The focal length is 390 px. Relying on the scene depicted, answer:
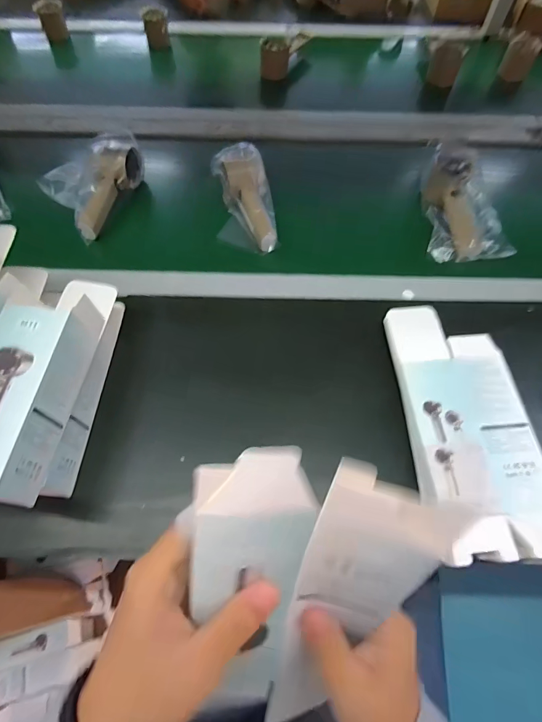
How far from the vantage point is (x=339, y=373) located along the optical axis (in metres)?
0.478

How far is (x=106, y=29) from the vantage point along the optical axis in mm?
883

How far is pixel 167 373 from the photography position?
468 millimetres

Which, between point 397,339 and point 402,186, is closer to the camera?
point 397,339

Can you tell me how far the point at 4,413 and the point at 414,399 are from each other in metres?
0.377

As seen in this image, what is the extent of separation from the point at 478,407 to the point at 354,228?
51.5 cm

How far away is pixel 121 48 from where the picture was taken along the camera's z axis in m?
0.927

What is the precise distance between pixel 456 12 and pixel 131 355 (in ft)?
3.567

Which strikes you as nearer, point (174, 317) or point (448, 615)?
point (174, 317)

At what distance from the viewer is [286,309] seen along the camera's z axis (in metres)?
0.482

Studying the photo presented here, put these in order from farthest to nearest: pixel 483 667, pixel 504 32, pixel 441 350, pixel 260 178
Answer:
pixel 483 667 > pixel 504 32 > pixel 260 178 > pixel 441 350

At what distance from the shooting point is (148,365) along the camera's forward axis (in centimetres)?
46.6

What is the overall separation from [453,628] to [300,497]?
1968 mm

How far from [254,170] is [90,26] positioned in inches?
28.12

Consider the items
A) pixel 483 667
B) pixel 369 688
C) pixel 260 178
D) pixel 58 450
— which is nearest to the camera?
pixel 369 688

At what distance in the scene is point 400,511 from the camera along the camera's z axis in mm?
163

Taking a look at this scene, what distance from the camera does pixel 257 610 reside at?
0.194m

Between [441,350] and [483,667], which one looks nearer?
[441,350]

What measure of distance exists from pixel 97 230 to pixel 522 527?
611 millimetres

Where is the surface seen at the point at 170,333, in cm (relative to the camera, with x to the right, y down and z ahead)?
(-12.2, -3.3, 47.0)

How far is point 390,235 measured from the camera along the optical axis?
0.791 meters

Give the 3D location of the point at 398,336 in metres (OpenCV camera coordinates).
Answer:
(0.146, -0.028, 0.447)

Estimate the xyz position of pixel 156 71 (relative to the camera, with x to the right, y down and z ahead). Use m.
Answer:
(-0.257, -0.647, 0.859)
